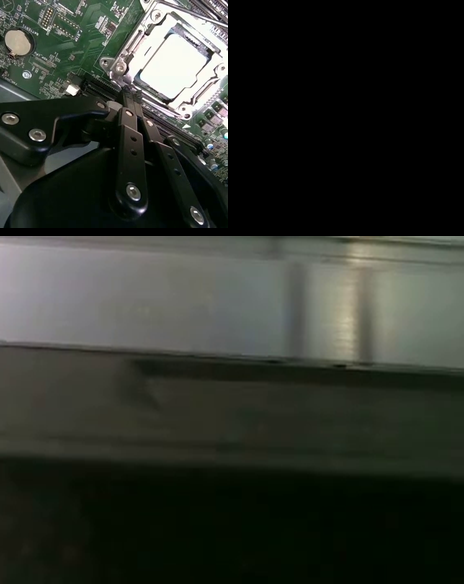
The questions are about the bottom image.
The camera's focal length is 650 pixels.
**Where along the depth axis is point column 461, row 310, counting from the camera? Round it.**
about 0.23 m

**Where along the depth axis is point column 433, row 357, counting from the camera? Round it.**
about 0.23 m

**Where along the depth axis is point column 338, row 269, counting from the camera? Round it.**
about 0.22 m

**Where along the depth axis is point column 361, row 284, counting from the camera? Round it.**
about 0.22 m

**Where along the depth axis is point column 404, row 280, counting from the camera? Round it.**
about 0.22 m

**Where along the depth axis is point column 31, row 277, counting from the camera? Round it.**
about 0.20 m

